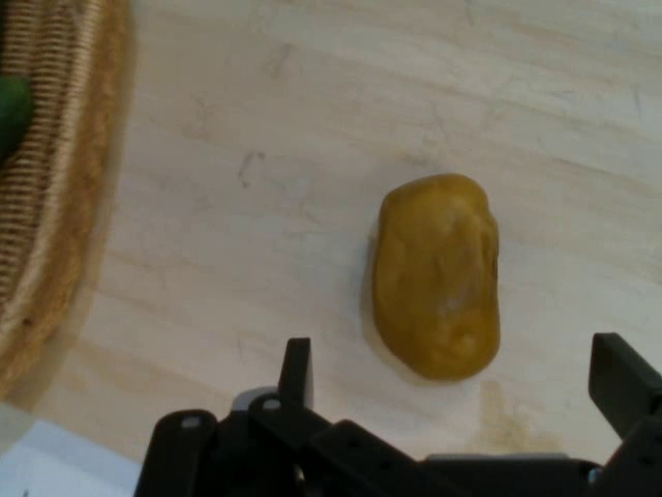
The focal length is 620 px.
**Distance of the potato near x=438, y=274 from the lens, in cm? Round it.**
roughly 27 cm

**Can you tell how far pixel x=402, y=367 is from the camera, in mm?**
roughly 308 mm

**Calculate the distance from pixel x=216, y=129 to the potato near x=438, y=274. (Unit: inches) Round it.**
roughly 6 in

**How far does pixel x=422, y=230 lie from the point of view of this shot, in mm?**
roughly 278 mm

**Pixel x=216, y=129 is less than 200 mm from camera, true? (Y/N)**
N

